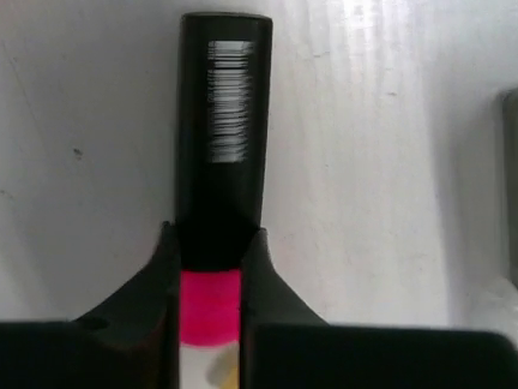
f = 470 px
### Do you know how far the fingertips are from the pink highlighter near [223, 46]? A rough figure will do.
Around 6 cm, I'd say.

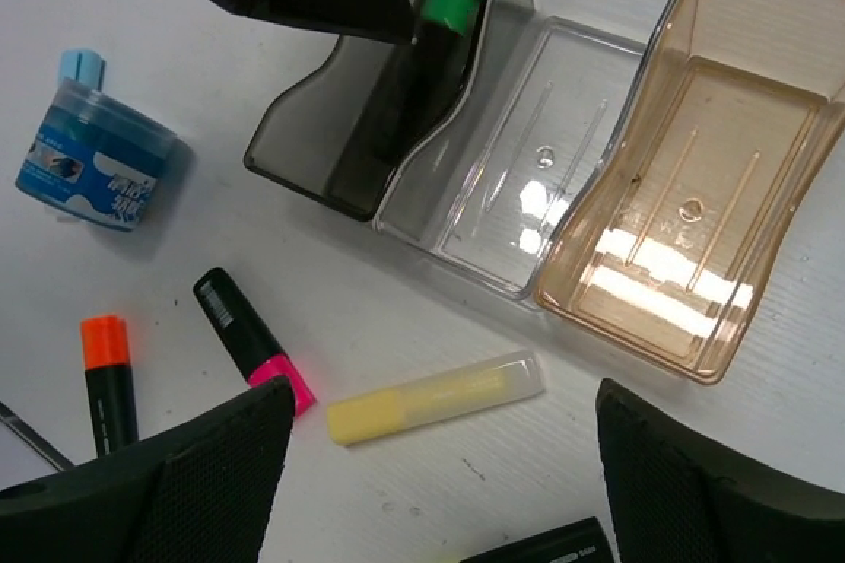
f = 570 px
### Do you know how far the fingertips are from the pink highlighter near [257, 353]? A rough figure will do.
Around 21 cm, I'd say.

